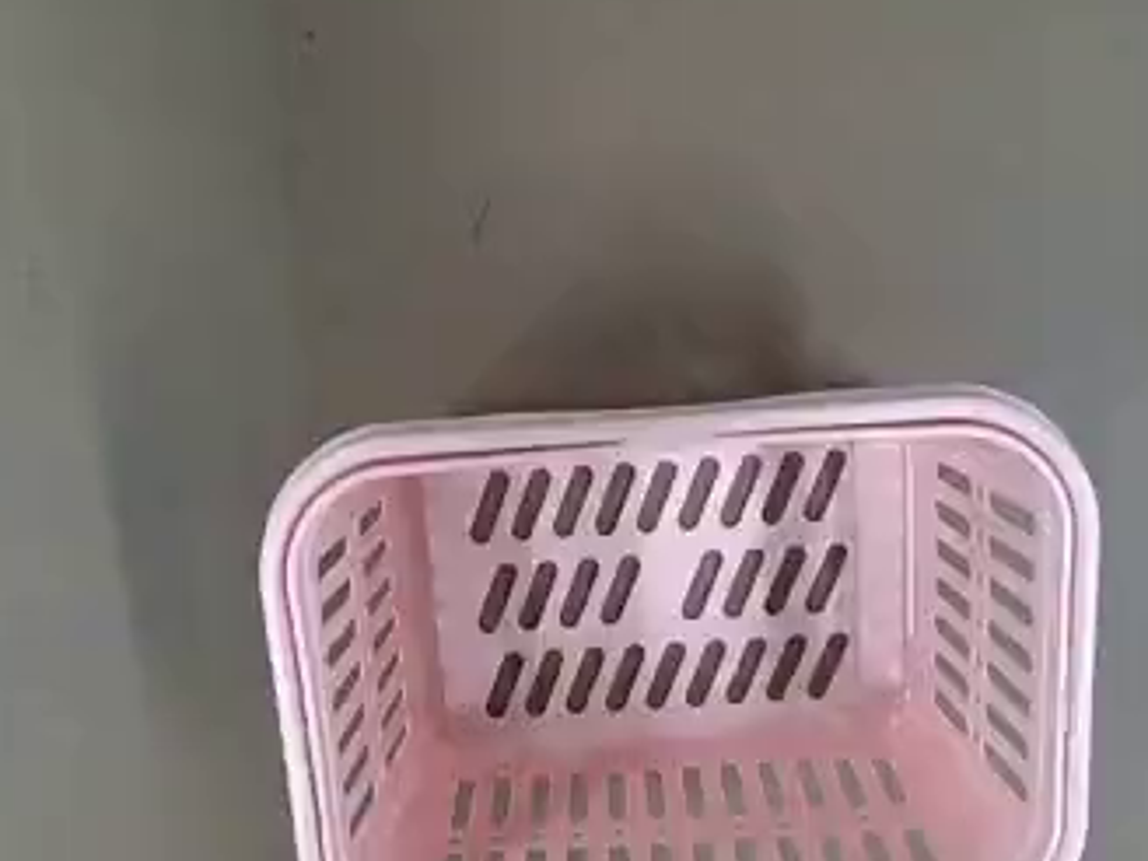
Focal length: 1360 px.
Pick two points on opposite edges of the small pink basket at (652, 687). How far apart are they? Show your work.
Real span ≈ 27.3 cm
Opposite edges: (280, 706), (1091, 665)
Span in pixels = √((1091 − 280)² + (706 − 665)²) = 812 px
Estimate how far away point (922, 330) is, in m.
0.563
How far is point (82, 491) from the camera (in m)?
0.598
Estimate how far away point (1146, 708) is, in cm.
60.5
